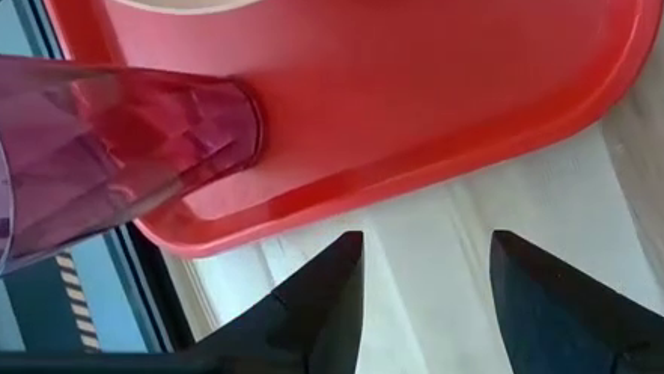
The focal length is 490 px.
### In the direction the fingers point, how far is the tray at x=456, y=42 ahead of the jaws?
162 millimeters.

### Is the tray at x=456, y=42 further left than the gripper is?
No.

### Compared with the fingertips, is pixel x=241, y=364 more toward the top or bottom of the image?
Bottom.

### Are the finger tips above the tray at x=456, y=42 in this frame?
No.

